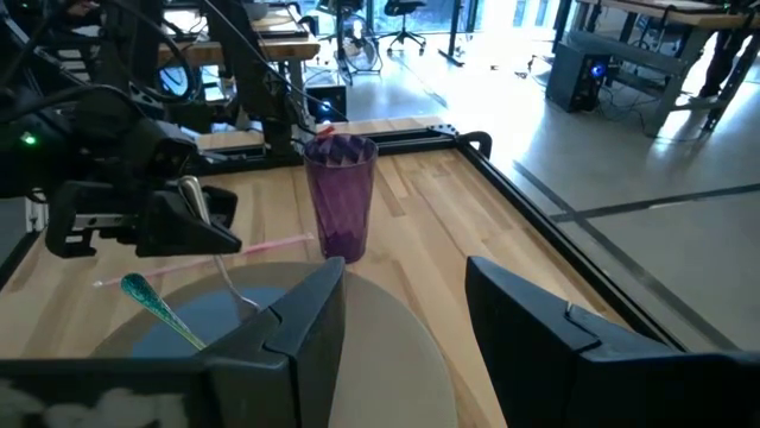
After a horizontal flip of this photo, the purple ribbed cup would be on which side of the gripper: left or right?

right

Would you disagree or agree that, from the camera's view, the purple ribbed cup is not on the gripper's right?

agree

